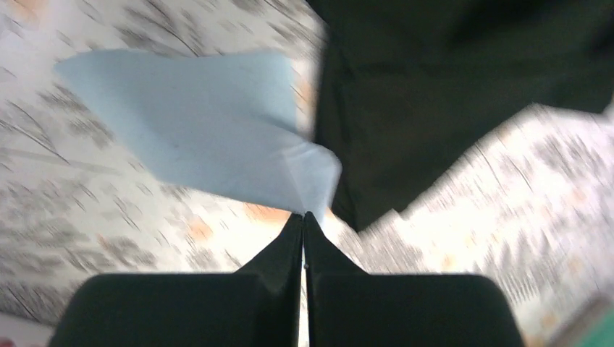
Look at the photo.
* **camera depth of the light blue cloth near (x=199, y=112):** 6.6 inches
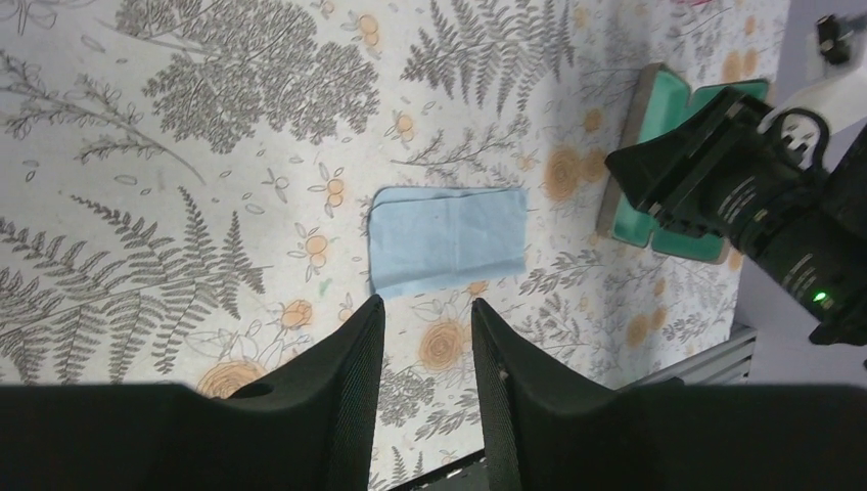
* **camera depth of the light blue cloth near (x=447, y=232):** 12.2 inches
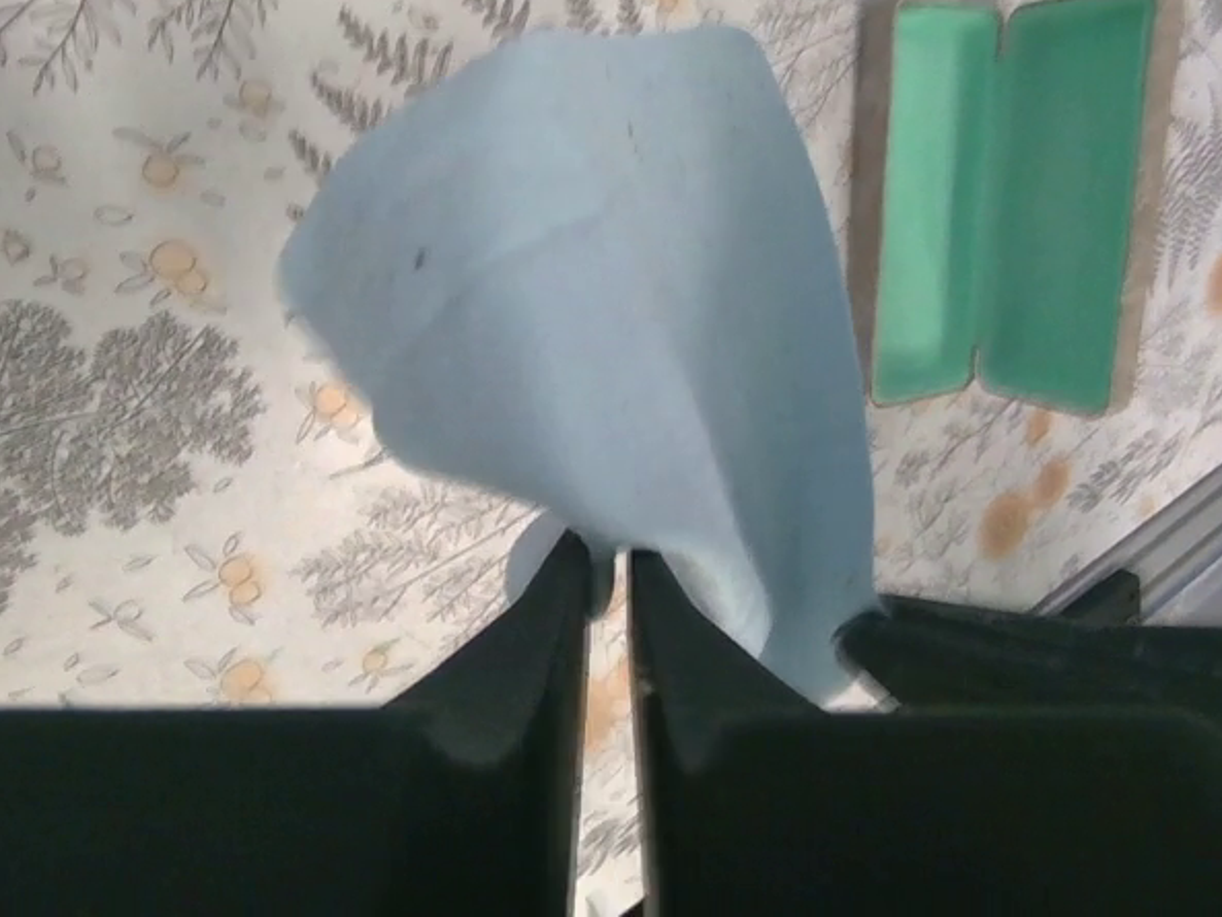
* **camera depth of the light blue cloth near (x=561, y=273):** 5.6 inches
